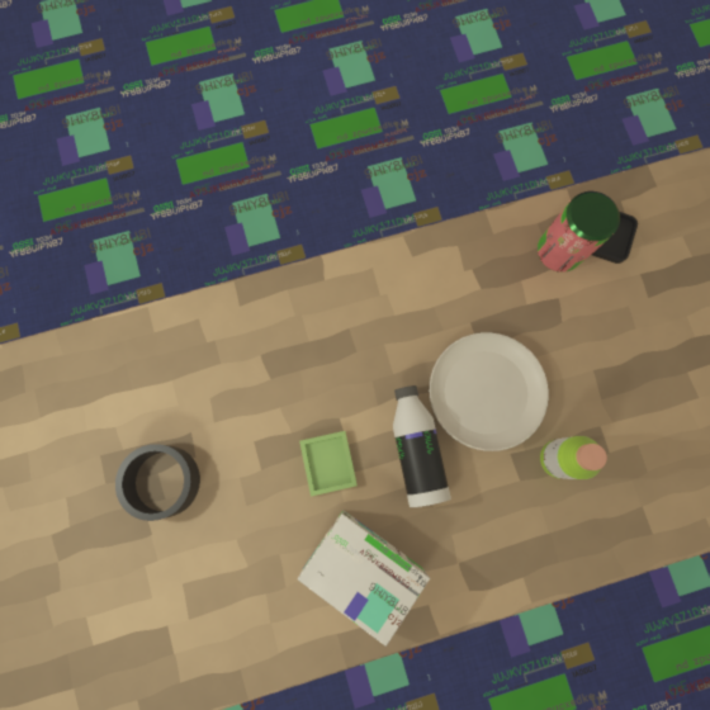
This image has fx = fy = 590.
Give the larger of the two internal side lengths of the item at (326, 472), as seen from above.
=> 6 cm
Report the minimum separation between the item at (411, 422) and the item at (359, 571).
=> 5 cm
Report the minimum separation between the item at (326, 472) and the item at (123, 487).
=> 14 cm
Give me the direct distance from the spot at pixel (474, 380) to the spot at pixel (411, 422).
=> 12 cm
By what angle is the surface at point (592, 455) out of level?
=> 0°
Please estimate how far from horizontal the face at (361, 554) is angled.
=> 0°
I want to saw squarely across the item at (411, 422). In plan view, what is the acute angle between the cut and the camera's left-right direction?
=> 13°
